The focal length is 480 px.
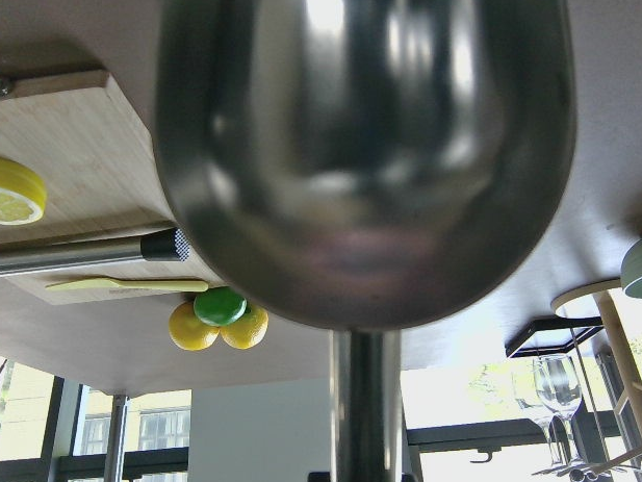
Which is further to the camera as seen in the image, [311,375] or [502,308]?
[311,375]

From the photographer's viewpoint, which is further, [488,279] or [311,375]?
[311,375]

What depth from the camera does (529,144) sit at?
3.81 inches

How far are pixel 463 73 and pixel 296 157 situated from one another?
35 mm

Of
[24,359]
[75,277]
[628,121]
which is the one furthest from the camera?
[24,359]

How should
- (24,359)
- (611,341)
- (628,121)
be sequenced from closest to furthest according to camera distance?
(628,121) → (611,341) → (24,359)

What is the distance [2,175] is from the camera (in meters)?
0.34

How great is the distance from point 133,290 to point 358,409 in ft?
1.69

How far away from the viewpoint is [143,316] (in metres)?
0.70

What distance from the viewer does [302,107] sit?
3.30 inches

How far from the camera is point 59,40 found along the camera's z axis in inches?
10.83

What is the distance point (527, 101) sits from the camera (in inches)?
3.73

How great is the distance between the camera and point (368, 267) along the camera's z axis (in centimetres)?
9.1

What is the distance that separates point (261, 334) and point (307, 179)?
1.898 feet

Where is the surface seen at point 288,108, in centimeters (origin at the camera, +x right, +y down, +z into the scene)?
(-0.6, -2.3, 8.4)

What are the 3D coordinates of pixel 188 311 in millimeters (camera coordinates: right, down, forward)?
(-170, 91, 621)

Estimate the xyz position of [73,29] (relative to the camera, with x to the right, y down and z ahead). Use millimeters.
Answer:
(-140, -120, 270)

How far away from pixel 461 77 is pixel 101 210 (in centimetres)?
38.5

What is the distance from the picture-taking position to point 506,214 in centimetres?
9.6

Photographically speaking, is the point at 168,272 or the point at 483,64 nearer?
the point at 483,64

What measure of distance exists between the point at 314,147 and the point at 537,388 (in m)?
0.97

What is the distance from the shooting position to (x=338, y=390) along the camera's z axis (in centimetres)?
10.5
